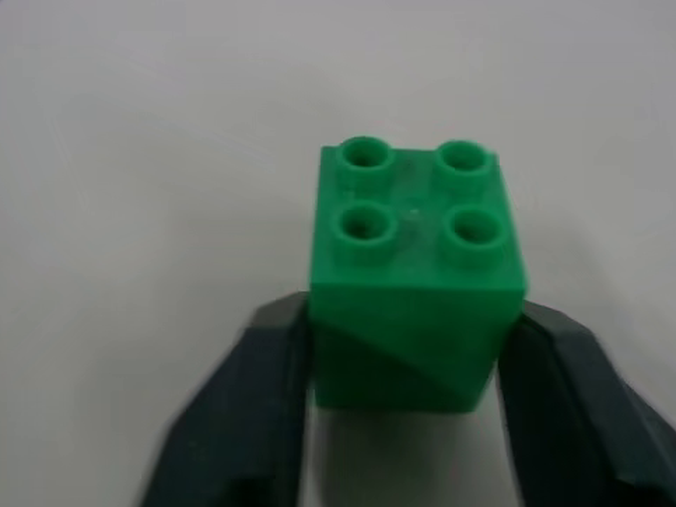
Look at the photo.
Q: How far off is the green cube at [410, 269] from whoever took this picture (m)? Tell me briefly.
A: Estimated at 0.082 m.
Q: Pixel [395, 436]: more than 0.07 m from the lens or not? Write 1 for yes and 0 for no.
A: 1
Q: Please determine how far apart pixel [500, 374] and the green cube at [410, 269] are. (in m) Tell me briefly.
A: About 0.026 m, straight-line.
Q: What's the distance to pixel [303, 426] from the camera position (m)? Tell me briefly.
A: 0.084 m from the camera.
Q: I need to know if pixel [518, 444] is closer than 0.04 m to the camera. Write 1 for yes and 0 for no.
A: 0
